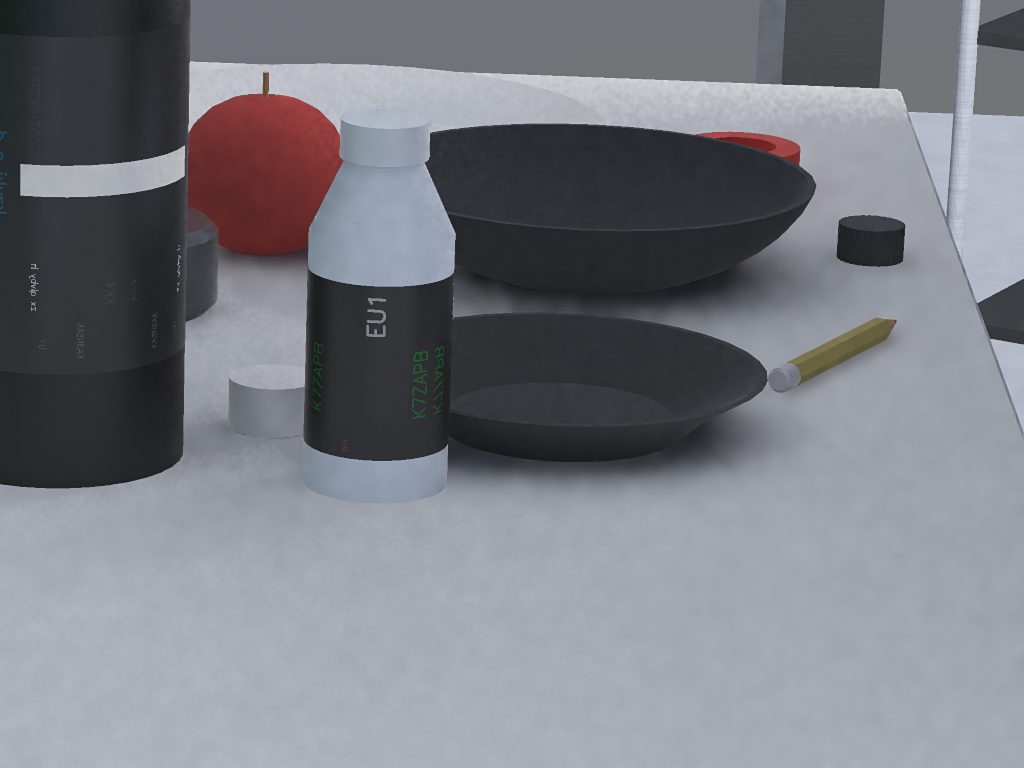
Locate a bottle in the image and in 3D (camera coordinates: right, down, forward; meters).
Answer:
[379,319], at (-0.044, -0.021, 1.398)

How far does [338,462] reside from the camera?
141.5 cm

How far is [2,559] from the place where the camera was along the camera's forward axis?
1.35 m

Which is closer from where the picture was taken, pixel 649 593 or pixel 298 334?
pixel 649 593

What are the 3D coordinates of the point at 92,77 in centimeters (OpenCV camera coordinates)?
(-13.8, -10.1, 138.1)

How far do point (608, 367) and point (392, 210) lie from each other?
0.604 ft

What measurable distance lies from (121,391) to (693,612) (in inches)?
8.76

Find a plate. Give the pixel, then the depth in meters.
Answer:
(588, 384), 1.548 meters

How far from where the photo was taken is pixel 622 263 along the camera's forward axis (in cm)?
164.1

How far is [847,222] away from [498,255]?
18.1 centimetres

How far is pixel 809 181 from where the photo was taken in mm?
1718

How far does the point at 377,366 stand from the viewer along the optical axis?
4.601 feet

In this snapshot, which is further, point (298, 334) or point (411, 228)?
point (298, 334)

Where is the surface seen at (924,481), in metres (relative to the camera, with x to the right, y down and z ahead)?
(0.143, 0.034, 1.463)

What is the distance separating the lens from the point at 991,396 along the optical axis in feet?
5.14

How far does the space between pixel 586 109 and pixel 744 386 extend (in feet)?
1.49

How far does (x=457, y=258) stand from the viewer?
1.67 m

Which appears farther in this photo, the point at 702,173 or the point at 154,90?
the point at 702,173

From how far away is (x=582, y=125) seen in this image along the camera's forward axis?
1.80m
